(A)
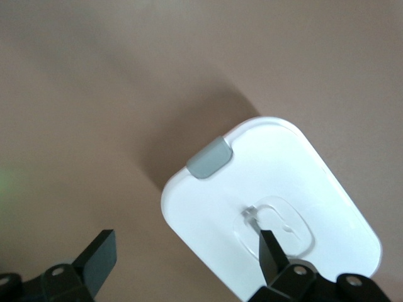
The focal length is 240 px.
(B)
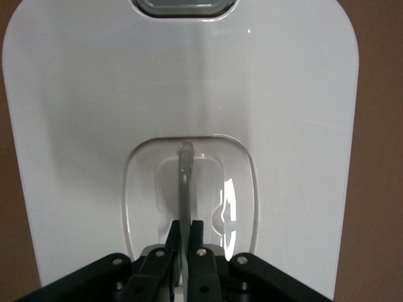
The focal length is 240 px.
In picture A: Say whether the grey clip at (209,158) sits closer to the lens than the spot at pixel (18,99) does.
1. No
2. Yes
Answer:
2.
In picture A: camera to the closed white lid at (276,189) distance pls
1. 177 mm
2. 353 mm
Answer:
2.
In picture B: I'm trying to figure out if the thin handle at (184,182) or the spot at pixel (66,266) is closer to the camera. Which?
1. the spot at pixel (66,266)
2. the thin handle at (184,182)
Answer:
2.
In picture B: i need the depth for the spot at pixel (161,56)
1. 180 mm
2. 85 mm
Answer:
1.
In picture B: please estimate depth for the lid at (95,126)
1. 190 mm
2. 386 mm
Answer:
1.
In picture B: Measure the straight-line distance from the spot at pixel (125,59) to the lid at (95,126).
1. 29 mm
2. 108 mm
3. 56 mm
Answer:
3.
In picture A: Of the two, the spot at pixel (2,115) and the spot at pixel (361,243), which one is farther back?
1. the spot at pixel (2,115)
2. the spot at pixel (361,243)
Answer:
1.
